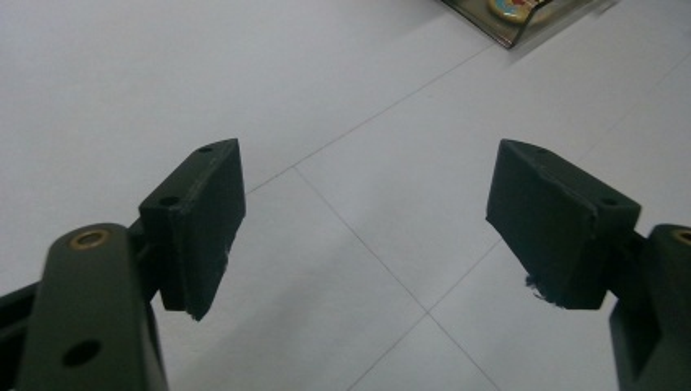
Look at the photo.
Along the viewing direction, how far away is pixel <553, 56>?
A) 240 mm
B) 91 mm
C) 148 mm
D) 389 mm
A)
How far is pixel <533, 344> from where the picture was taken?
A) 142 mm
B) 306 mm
A)
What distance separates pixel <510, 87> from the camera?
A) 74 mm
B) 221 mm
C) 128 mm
B)
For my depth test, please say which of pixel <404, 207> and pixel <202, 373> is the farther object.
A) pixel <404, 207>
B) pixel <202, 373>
A)
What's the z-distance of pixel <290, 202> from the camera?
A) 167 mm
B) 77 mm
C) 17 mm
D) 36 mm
A)
